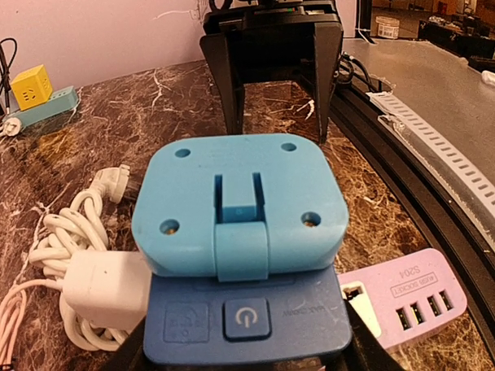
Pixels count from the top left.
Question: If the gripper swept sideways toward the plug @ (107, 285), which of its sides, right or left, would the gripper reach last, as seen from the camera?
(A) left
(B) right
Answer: A

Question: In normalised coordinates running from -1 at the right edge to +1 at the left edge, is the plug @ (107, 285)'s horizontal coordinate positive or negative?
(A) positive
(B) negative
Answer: A

